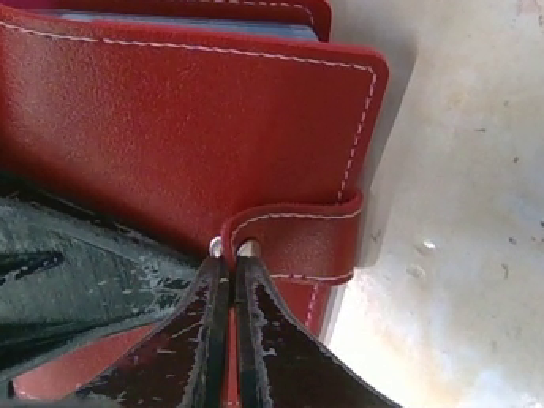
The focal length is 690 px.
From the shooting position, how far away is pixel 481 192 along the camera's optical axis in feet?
0.448

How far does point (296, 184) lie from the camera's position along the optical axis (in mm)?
144

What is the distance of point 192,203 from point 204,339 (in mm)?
52

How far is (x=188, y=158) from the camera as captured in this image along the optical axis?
13.9 cm

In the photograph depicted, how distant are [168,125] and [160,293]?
0.127ft

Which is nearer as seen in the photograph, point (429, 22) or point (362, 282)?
point (429, 22)

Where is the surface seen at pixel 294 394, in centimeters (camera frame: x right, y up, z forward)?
(0.3, -2.1, 7.8)

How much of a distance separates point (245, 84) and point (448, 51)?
0.131ft

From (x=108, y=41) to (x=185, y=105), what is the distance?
0.062 ft

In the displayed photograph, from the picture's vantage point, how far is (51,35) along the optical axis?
0.125 m

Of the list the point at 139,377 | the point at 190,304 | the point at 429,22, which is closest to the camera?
the point at 139,377

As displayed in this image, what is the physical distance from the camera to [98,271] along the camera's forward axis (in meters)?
0.145

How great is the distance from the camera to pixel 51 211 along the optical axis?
0.137 m

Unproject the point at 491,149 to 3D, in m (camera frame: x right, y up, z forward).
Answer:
(0.042, 0.011, 0.133)

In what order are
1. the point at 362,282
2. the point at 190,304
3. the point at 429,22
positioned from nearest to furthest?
the point at 190,304 → the point at 429,22 → the point at 362,282

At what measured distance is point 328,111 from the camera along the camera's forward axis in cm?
13.6

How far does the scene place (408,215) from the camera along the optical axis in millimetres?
150

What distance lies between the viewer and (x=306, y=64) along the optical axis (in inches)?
5.13

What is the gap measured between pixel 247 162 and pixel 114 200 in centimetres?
3.0

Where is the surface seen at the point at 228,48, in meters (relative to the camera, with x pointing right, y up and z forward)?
(-0.008, 0.029, 0.127)

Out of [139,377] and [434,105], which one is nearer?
[139,377]

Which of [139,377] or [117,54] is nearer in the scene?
[139,377]
